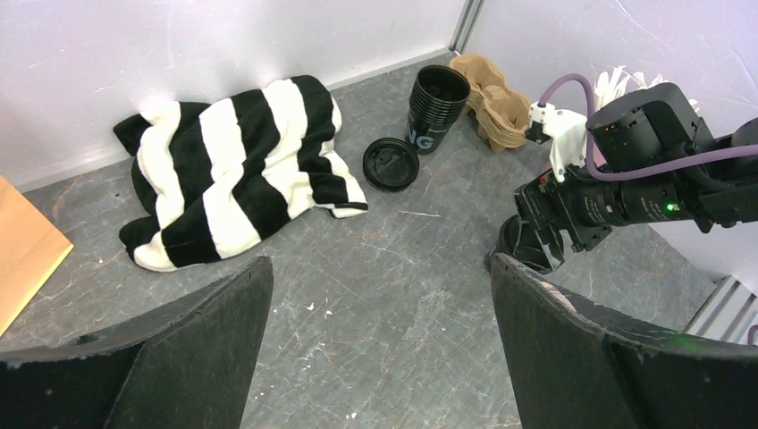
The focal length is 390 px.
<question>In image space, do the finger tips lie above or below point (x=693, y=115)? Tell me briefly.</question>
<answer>In the image, the finger tips are below point (x=693, y=115).</answer>
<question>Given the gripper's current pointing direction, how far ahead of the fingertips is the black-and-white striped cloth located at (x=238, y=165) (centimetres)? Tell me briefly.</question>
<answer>Around 31.5 cm to go.</answer>
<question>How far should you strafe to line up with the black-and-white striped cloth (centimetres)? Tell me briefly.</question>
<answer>20.0 cm left, approximately.</answer>
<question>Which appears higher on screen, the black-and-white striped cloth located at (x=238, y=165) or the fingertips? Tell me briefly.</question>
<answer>In the picture, the black-and-white striped cloth located at (x=238, y=165) appears higher than the fingertips.</answer>
